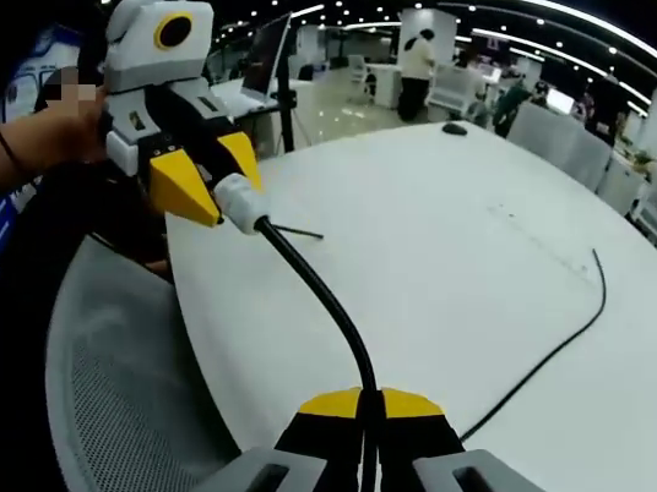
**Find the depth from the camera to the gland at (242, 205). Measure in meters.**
0.120 m

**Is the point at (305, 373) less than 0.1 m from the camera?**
no

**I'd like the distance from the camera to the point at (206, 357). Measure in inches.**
10.5 in

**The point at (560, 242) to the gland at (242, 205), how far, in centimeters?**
58.3 cm

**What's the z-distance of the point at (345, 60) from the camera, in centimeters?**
473.4 cm

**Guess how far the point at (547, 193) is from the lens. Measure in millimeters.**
528 mm

